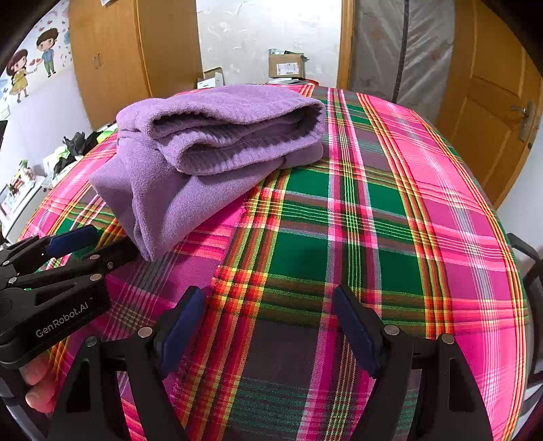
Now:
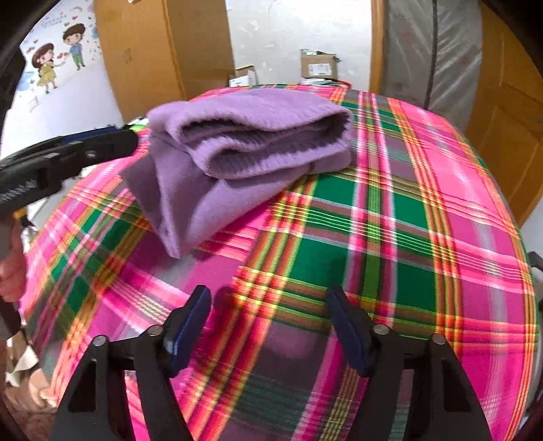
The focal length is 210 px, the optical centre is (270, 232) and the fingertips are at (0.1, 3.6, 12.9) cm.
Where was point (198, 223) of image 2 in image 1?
[172, 223]
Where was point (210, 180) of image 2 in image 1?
[182, 177]
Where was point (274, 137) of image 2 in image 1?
[246, 131]
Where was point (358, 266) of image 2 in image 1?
[339, 256]
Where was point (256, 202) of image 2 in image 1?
[230, 198]
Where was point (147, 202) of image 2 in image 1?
[118, 205]
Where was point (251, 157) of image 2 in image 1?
[223, 152]
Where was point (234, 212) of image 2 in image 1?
[209, 210]
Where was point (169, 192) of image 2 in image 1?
[141, 192]
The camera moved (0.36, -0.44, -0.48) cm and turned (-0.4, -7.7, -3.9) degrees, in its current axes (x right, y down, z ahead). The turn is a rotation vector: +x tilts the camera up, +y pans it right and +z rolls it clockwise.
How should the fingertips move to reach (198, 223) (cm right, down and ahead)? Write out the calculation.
In image 1: (172, 223)
Lens distortion: small
With the camera's turn undone = (172, 223) rotated by (0.4, 7.7, 3.9) degrees = (205, 217)
Disparity in x = 205 - 198 = 7 px, too small to triangulate
Estimated depth ≈ 13.6 cm
Right of the camera ≈ -4.9 cm
Down from the camera ≈ -0.6 cm
Offset = (right, down, depth) - fingertips = (-4.9, -0.6, 13.6) - (0.1, 3.6, 12.9) = (-5.0, -4.2, 0.7) cm
Between the fingers? no
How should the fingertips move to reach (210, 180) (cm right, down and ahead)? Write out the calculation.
In image 1: (182, 177)
Lens distortion: small
With the camera's turn undone = (182, 177) rotated by (0.4, 7.7, 3.9) degrees = (217, 173)
Disparity in x = 217 - 210 = 7 px, too small to triangulate
Estimated depth ≈ 14.0 cm
Right of the camera ≈ -4.2 cm
Down from the camera ≈ -3.6 cm
Offset = (right, down, depth) - fingertips = (-4.2, -3.6, 14.0) - (0.1, 3.6, 12.9) = (-4.3, -7.2, 1.1) cm
Between the fingers? no
